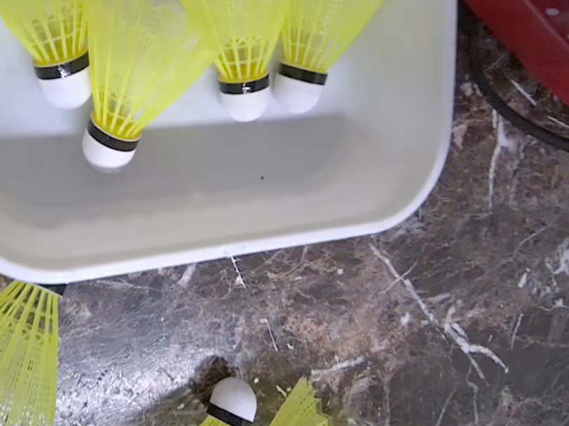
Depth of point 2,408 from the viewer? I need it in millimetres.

174mm

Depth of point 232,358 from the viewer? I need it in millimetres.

299mm

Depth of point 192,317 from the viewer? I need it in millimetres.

279mm

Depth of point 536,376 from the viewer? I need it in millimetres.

459mm

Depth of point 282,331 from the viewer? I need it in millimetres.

316mm

